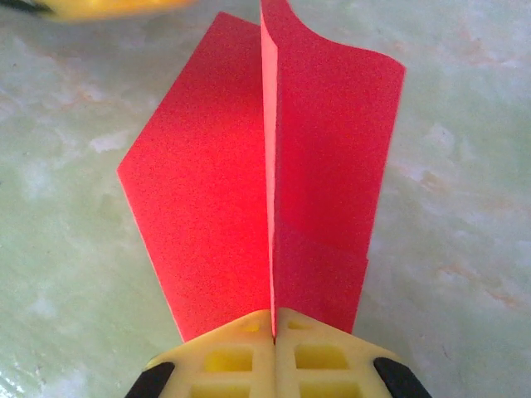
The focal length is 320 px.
Q: How much do the fingers need to go left or right to get in line with the paper at column 235, row 161? A rough figure will do.
A: 15 millimeters left.
Q: Moving forward 130 millimeters along where it's aimed, does the hand stay short of the paper at column 235, row 161?
A: Yes B: No
A: B
Q: The paper at column 235, row 161 relative to the end effector axis, up/down, as seen from the wrist camera?
A: 32 millimeters down B: 32 millimeters up
A: B
